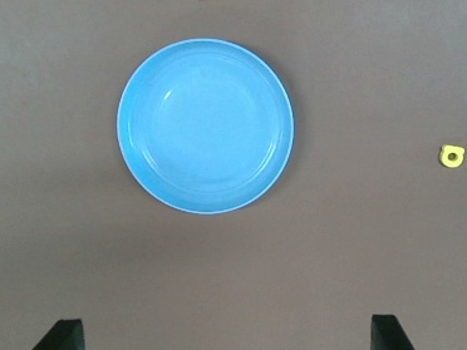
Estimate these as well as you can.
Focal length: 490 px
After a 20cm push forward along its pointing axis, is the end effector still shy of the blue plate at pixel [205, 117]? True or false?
true
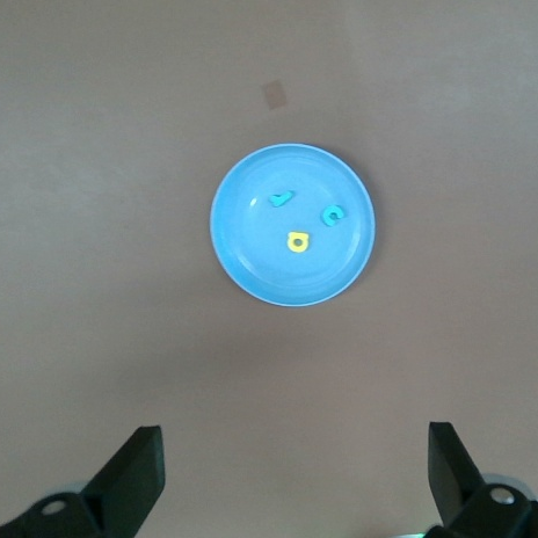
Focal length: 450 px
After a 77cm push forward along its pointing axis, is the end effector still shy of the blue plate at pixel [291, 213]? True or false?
false
